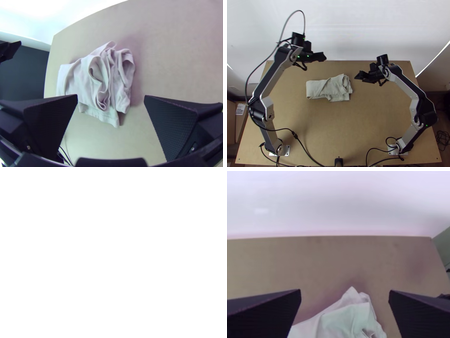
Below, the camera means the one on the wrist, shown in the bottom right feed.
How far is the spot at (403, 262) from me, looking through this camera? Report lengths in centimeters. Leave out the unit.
53.3
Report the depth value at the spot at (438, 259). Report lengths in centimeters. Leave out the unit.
66.0
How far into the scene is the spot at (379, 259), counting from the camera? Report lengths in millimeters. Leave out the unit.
491
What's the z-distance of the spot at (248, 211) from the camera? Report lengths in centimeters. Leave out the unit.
29.7
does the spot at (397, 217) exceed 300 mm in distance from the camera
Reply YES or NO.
YES.
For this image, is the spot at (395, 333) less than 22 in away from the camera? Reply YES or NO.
YES.
